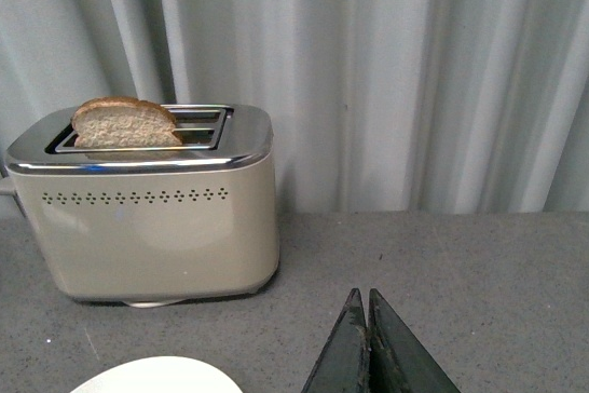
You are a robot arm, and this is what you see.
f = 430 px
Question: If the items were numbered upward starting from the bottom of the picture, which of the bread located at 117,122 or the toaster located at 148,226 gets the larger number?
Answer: the bread

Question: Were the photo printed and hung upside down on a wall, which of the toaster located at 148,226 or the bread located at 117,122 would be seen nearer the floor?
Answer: the bread

